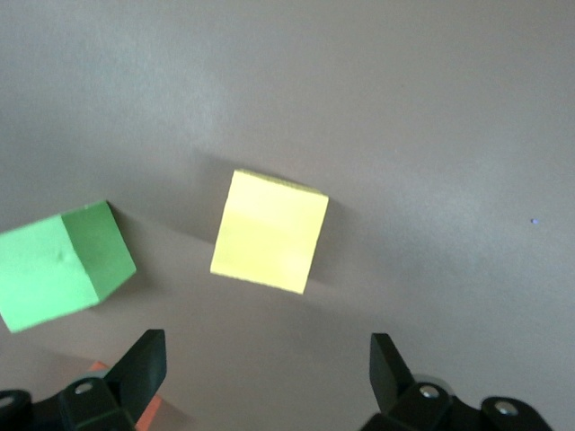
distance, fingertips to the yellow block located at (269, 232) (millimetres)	72
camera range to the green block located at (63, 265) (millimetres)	211
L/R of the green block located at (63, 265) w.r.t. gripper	left
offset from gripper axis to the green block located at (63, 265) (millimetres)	left 128, up 30
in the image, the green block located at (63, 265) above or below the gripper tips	above
